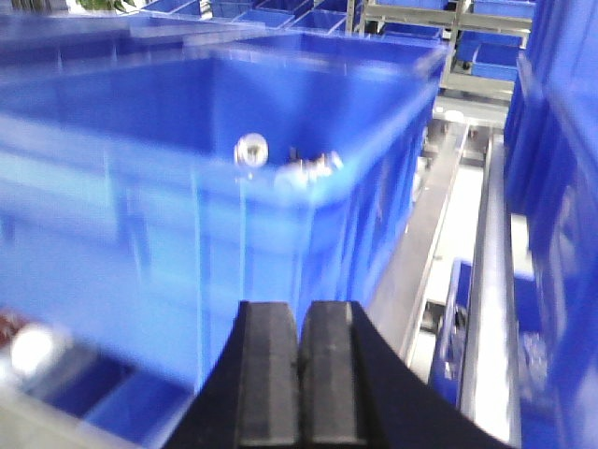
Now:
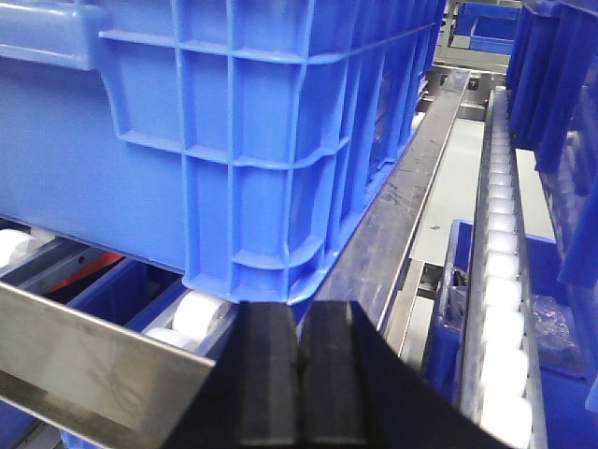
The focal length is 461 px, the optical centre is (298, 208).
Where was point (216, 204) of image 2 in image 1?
hidden
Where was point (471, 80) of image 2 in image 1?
[470, 133]
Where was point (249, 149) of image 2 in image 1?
hidden
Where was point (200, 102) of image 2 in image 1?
[215, 262]
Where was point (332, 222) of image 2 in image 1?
hidden
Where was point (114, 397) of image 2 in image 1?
out of view
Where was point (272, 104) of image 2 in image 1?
[278, 271]
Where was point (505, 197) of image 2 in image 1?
[498, 283]
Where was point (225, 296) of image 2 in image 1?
hidden
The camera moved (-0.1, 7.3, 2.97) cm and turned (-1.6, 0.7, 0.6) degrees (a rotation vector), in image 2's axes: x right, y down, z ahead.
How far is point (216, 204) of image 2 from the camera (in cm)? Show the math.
Same point in image 1: hidden, so can't triangulate
Estimated depth ≈ 24.3 cm
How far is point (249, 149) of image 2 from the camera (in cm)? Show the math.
Same point in image 1: hidden, so can't triangulate
Estimated depth ≈ 22.2 cm
